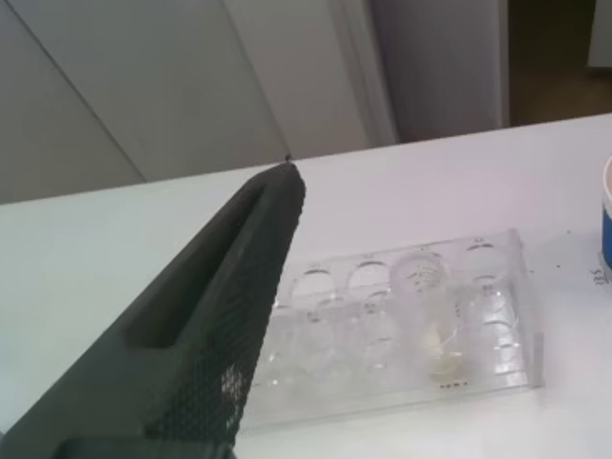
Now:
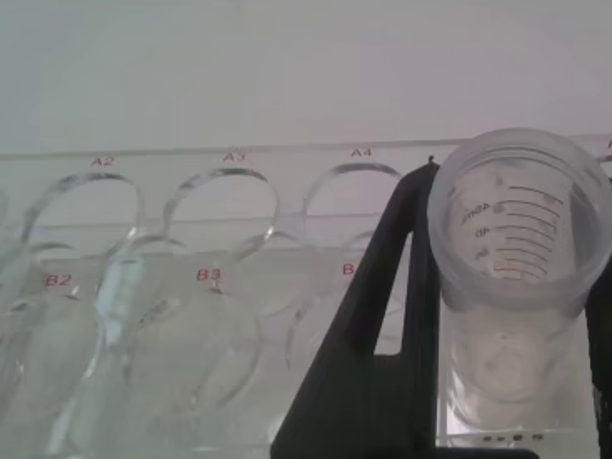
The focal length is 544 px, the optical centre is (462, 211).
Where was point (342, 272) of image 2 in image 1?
[368, 312]
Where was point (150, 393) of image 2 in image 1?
[285, 375]
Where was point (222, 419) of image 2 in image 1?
[319, 383]
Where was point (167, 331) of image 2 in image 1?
[290, 346]
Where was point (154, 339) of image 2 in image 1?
[284, 350]
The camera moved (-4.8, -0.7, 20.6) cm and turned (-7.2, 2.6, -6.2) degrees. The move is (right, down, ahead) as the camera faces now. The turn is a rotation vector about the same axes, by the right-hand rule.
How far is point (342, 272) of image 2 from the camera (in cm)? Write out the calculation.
Same point in image 1: (368, 312)
Lens distortion: small
Without the rotation = (368, 312) rotated by (7.2, -2.6, 6.2) degrees = (337, 231)
Disparity in y = 231 − 272 = -41 px
Pixels from centre = 231 − 211 = 20 px
Depth = (focal length × move down − pixels from centre × move ahead) / disparity = (544 × (-0.7) − 20 × 20.6) / (-41) = (-380.8 − 412) / (-41) = -792.8 / (-41) = 19.3 cm
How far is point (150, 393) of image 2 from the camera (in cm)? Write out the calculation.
Same point in image 1: (285, 375)
Lens distortion: small
Without the rotation = (285, 375) rotated by (7.2, -2.6, 6.2) degrees = (250, 284)
Disparity in y = 284 − 393 = -109 px
Pixels from centre = 284 − 211 = 73 px
Depth = (focal length × move down − pixels from centre × move ahead) / disparity = (544 × (-0.7) − 73 × 20.6) / (-109) = (-380.8 − 1503.8) / (-109) = -1884.6 / (-109) = 17.3 cm
